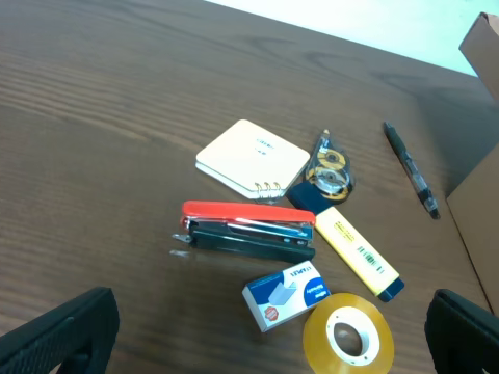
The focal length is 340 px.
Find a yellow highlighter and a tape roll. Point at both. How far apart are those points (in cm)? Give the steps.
Yellow highlighter: at (376, 273), depth ≈ 25.0 cm
Tape roll: at (344, 308), depth ≈ 22.2 cm
Difference in the image plane ≈ 3.4 cm
Depth difference = 25.0 - 22.2 = 2.8 cm
Straight-line distance = √(difference in the image plane² + depth difference²) = √(3.4² + 2.8²) = 4.4 cm
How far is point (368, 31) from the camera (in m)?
0.561
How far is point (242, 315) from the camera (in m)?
0.221
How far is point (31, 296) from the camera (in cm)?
19.9
